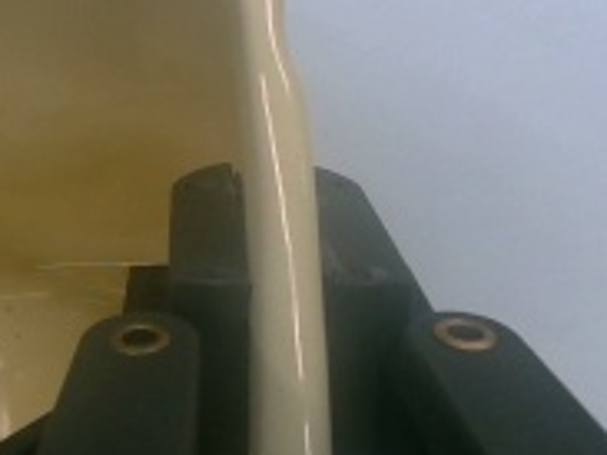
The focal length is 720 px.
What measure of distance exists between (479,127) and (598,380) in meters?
0.072

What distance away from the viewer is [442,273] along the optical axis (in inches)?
7.41

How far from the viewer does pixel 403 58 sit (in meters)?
0.210

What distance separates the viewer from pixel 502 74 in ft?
0.699

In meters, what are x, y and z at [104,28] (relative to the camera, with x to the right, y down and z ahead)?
(-0.024, -0.024, 0.086)

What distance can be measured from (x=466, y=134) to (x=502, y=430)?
0.150 meters

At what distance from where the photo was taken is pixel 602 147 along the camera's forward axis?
0.208 m

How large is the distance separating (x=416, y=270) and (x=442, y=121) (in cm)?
4.5

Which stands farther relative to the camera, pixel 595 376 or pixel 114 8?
pixel 595 376

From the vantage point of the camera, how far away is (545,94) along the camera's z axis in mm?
212

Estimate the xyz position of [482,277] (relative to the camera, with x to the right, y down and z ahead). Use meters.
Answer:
(0.044, 0.013, 0.190)

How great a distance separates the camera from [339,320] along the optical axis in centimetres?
8.0

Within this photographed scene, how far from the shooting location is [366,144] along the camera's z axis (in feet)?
0.652

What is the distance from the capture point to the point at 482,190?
0.199 m

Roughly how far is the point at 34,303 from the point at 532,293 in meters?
0.124

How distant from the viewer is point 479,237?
19.3 centimetres

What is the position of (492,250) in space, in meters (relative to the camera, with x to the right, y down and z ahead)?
(0.048, 0.006, 0.192)

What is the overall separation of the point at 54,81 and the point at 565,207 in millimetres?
147

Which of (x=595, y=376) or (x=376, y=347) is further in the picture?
(x=595, y=376)
